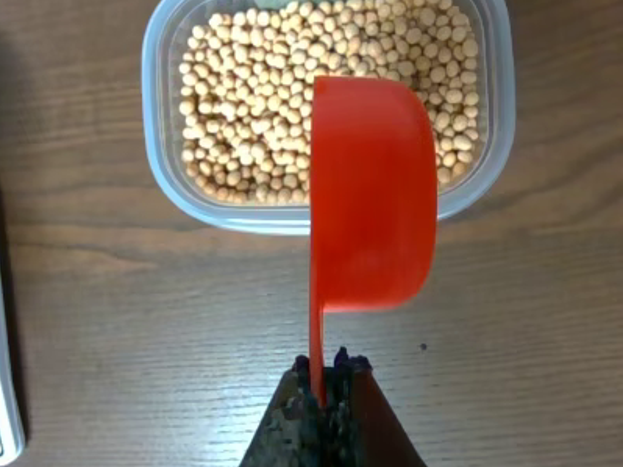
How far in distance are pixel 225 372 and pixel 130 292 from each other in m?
0.076

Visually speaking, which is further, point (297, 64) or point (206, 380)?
point (206, 380)

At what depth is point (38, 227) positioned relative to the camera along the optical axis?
0.315 m

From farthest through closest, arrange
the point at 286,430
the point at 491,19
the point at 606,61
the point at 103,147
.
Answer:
the point at 103,147 > the point at 606,61 > the point at 491,19 > the point at 286,430

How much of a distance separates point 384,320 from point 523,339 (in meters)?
0.077

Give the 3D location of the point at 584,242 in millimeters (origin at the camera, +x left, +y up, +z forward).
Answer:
(-148, -5, 273)

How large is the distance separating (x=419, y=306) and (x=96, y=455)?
223 millimetres

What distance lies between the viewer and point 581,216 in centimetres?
27.2

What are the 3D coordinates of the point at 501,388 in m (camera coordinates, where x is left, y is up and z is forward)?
(-0.106, -0.086, 0.284)

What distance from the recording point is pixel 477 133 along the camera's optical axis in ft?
0.719

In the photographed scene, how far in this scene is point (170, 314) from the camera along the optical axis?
1.010 feet

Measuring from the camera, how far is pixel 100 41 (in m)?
0.301

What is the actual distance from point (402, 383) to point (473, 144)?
14.5 cm

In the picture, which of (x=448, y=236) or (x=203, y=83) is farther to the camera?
(x=448, y=236)

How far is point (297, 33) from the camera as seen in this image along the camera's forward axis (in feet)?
0.771

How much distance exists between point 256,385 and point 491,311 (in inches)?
5.58

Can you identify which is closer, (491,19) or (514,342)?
(491,19)

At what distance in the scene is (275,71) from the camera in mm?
236

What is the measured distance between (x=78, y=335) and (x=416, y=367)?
207 millimetres

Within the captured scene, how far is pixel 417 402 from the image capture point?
0.291 metres

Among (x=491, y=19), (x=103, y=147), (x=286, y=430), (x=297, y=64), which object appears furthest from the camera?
(x=103, y=147)

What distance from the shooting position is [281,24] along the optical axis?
0.236 meters

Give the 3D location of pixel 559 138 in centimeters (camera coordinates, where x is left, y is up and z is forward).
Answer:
(-13.4, 5.1, 27.1)
